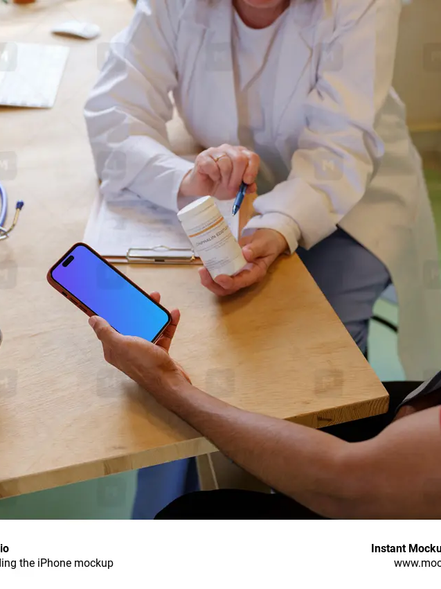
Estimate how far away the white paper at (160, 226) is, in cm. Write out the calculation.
Edge pixels: (85, 226), (238, 234)
Real size: about 23.8 cm
Size in pixels = sqrt((238 - 85)^2 + (234 - 226)^2) = 153 px
Focal length: about 700 px
Depth = focal length * real size / size in pixels = 700 * 23.8 / 153 = 108.9 cm
